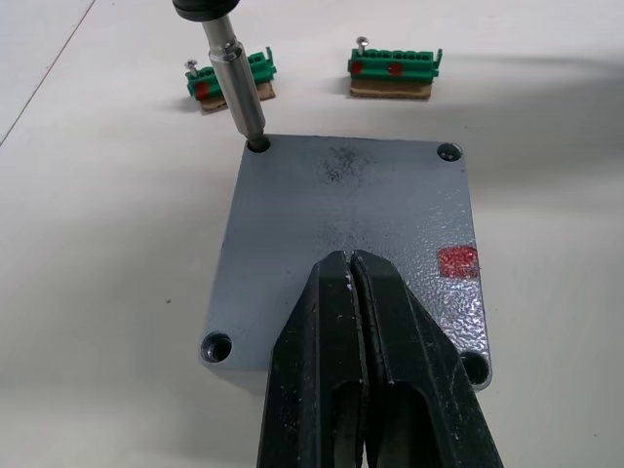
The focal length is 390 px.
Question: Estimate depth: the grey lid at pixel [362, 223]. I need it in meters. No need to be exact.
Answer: ~0.11m

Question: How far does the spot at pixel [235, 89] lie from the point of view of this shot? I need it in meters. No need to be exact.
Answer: ~0.11m

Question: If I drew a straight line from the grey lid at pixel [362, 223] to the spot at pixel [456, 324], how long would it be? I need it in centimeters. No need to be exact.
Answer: ~4cm

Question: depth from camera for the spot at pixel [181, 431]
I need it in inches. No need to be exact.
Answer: ~5in

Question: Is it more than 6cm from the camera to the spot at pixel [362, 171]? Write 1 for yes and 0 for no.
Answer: 1

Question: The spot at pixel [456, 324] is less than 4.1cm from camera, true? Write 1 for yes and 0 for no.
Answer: 0

